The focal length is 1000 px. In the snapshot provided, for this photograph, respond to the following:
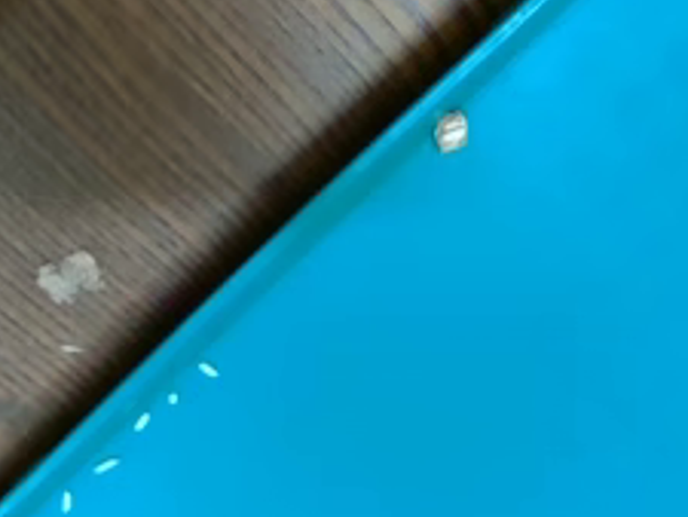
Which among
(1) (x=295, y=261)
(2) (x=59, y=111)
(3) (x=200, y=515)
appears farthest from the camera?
(3) (x=200, y=515)

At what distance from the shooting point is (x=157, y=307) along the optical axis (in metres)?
0.252

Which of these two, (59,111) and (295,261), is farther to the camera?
(295,261)

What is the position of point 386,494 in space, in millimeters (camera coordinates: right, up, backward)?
(12, -67, -282)

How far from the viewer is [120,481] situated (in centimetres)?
26.6

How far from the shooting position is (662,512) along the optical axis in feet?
0.996

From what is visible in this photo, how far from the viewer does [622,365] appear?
0.921 ft

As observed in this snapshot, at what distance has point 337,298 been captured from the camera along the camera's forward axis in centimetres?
25.7

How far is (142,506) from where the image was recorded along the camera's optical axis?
10.62 inches

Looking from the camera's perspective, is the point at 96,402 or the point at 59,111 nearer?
the point at 59,111

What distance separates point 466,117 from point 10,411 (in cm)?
13.8

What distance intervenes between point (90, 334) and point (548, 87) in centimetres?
13.0

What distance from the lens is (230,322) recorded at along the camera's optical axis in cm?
25.4

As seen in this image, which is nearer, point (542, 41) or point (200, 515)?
point (542, 41)

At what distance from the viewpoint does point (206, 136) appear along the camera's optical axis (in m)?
0.238

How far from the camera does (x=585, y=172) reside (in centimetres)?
25.6

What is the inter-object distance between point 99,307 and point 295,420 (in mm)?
61

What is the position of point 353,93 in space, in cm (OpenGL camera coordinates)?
(0.2, 4.0, -24.1)

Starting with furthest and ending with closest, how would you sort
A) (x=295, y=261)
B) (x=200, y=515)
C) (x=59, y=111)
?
1. (x=200, y=515)
2. (x=295, y=261)
3. (x=59, y=111)

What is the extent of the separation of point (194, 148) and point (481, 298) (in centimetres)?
8.5

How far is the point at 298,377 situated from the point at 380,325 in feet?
0.085

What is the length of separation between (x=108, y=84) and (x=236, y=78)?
30 millimetres

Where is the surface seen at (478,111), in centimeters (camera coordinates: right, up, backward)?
(3.3, 3.6, -24.5)
